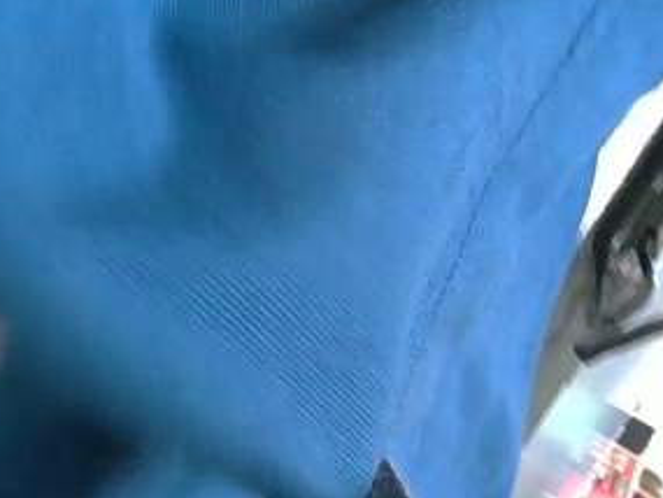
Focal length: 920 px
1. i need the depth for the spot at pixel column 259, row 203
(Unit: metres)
0.122 metres
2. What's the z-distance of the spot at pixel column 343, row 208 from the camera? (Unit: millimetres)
132 millimetres
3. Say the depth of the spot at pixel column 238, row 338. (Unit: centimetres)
11.9 centimetres
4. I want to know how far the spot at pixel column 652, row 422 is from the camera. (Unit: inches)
31.8 inches
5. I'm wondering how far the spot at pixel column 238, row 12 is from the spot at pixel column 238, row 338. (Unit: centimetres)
4.0 centimetres
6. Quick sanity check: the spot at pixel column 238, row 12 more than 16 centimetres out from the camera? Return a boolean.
false
